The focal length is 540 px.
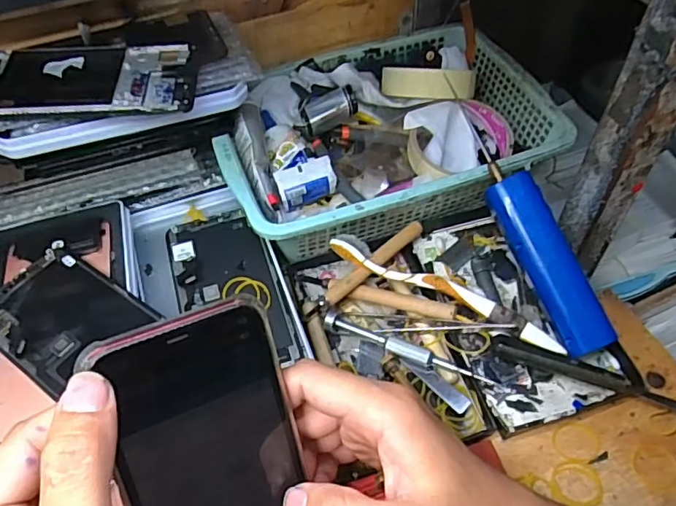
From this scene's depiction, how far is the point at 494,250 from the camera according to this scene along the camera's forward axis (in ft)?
1.447

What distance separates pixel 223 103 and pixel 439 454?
0.281 meters

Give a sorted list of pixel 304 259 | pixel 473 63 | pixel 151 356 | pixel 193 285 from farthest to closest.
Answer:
pixel 473 63, pixel 304 259, pixel 193 285, pixel 151 356

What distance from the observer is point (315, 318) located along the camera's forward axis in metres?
0.398

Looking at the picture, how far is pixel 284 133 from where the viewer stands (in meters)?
0.458

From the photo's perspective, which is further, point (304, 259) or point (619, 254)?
point (619, 254)

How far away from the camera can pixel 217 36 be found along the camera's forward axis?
1.299 feet

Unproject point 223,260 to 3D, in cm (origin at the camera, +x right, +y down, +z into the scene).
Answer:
(-8.7, 0.6, 40.9)

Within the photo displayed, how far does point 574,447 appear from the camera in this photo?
347mm

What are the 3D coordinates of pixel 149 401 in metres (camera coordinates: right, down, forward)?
(-0.076, 0.060, 0.216)

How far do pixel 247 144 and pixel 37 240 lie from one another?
0.560 feet

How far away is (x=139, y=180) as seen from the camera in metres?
0.420

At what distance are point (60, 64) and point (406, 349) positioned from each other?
0.307m

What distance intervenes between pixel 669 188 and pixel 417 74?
1.035ft

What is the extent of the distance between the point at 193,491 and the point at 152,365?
0.061m

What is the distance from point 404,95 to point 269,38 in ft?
0.413

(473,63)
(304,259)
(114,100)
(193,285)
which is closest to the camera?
(114,100)

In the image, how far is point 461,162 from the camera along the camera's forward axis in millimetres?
455

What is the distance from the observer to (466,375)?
364 millimetres

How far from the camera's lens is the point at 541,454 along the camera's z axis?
347mm

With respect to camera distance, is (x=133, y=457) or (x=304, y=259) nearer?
(x=133, y=457)

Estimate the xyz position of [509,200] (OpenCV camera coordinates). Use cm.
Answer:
(12.0, -3.7, 37.7)

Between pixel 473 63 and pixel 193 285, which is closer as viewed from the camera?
pixel 193 285
